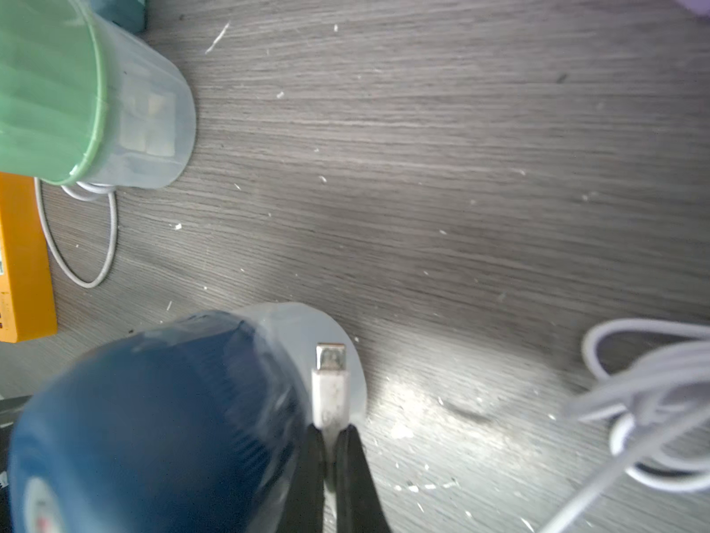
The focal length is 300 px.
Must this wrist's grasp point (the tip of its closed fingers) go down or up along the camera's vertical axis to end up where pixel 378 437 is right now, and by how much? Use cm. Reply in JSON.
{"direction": "down", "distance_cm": 3.5}

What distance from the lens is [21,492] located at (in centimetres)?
7.3

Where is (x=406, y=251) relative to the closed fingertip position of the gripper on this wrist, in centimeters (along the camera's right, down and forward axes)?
(2.8, -5.8, 5.3)

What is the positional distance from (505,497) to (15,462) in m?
0.18

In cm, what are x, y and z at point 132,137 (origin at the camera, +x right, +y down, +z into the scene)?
(-12.0, -6.4, 15.6)

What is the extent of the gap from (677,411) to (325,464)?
5.12 inches

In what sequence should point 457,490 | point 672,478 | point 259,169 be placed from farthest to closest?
point 259,169 > point 457,490 > point 672,478

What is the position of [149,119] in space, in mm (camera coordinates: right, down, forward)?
(-115, -76, 162)

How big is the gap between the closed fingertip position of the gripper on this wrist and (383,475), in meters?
0.09

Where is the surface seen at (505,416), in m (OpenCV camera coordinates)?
(0.067, 0.063, 0.136)

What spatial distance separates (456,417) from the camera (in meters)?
0.14

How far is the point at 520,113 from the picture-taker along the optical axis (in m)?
0.12

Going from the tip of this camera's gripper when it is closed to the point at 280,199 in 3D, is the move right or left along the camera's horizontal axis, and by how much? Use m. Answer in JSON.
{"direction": "left", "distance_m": 0.041}

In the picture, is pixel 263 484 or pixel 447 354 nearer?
pixel 263 484

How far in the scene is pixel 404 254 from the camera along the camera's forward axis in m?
0.15

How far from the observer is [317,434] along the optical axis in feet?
0.28

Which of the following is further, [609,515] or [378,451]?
[378,451]

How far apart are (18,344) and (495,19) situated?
0.53 metres

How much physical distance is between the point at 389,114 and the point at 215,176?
119mm

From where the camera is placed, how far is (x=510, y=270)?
0.13 metres

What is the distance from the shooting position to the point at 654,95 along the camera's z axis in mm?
110

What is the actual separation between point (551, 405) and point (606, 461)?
0.03 metres

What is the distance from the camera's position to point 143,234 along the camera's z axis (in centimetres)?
22.6

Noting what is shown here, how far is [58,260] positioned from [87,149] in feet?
0.70

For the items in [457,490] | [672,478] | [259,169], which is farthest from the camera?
[259,169]

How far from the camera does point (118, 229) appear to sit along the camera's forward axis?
23.8cm
